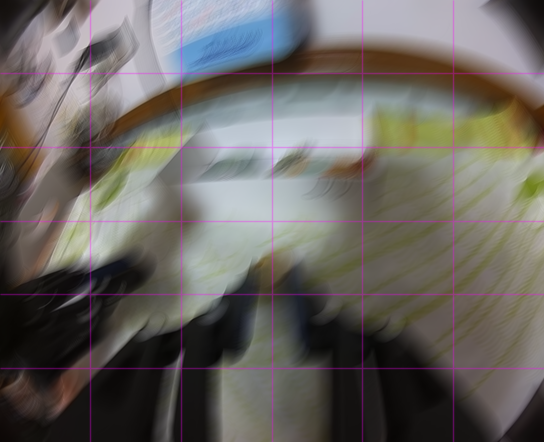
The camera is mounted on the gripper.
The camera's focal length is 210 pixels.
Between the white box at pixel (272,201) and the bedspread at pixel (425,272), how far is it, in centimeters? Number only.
11.1
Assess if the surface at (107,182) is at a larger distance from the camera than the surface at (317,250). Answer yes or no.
Yes
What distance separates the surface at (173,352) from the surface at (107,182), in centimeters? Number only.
34.1
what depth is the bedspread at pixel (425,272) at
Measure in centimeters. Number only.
9.9
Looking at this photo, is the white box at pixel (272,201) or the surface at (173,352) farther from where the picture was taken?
white box at pixel (272,201)
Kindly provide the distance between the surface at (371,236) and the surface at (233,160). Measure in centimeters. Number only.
14.6
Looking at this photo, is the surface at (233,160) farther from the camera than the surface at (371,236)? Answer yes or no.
Yes
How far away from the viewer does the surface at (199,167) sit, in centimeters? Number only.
22.4
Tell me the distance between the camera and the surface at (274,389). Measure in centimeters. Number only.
8.4
